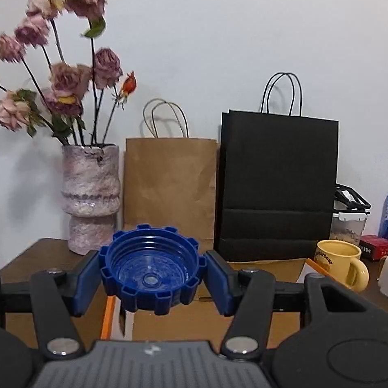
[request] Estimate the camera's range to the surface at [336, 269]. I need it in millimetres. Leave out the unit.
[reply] 518
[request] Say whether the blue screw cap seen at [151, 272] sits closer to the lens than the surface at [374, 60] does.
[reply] yes
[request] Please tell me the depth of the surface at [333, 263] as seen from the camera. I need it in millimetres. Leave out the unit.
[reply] 521
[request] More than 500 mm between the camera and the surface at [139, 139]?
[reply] yes
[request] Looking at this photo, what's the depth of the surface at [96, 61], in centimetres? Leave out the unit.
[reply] 47.7
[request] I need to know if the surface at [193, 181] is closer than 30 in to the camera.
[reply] yes
